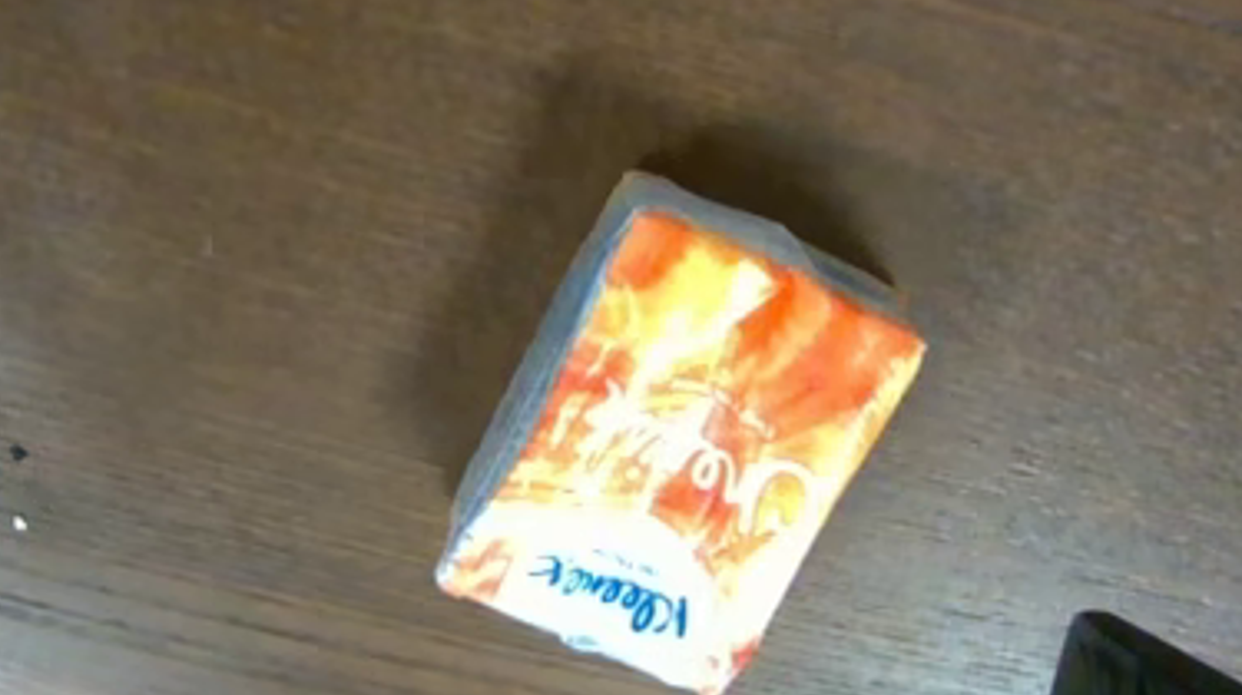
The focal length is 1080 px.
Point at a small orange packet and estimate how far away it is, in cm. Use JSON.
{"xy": [720, 362], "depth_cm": 16.5}
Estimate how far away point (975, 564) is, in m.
0.198
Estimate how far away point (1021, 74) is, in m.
0.171
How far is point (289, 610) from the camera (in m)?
0.217
